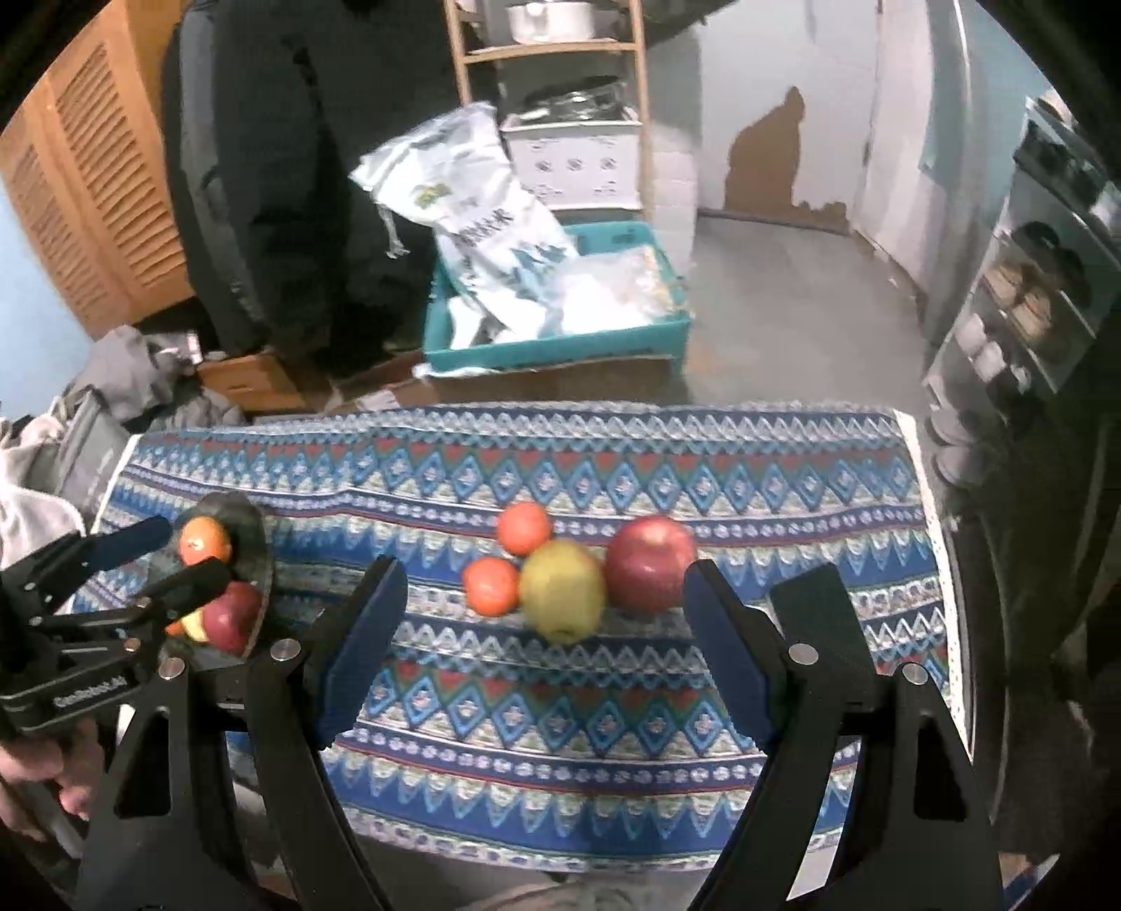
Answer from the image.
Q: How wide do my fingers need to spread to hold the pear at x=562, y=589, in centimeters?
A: 6.2 cm
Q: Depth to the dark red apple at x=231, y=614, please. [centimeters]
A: 29.3 cm
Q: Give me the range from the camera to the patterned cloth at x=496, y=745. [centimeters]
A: 27.2 cm
